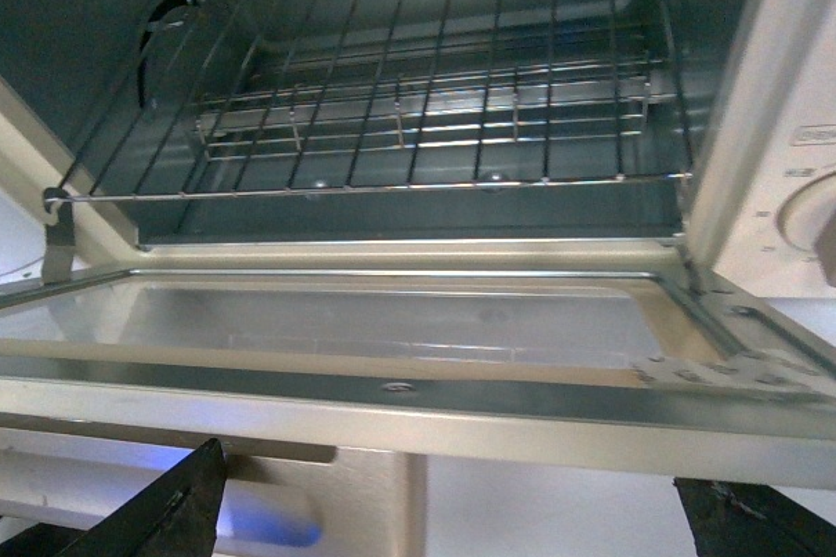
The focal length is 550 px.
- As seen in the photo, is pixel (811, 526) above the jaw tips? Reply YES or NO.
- NO.
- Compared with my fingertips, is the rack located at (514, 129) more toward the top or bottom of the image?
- Top.
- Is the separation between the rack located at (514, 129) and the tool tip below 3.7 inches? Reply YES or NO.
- NO.
